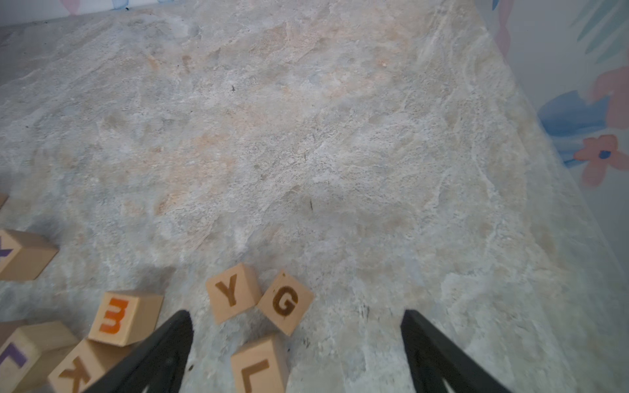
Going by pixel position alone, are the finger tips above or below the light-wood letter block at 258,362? In the 2D image, the finger tips are above the light-wood letter block at 258,362.
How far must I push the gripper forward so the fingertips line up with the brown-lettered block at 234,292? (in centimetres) Roughly 4.9 cm.
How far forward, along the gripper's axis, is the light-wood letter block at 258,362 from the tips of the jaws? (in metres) 0.020 m in the pointing direction.
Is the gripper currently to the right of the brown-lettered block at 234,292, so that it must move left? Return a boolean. true
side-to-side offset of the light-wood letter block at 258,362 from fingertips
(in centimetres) Looks like 2.8 cm to the left.
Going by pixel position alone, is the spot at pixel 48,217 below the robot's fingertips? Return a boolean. False.
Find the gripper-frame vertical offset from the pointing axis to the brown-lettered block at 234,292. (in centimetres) It's 4.0 cm down in the gripper's frame.
